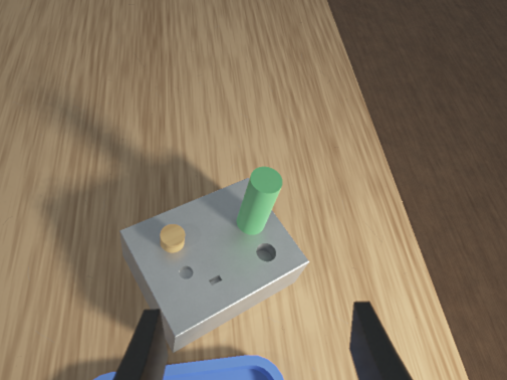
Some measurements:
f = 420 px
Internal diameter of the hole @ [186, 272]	11 mm
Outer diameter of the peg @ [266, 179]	26 mm
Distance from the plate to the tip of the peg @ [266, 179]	66 mm
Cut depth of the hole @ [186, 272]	6 mm
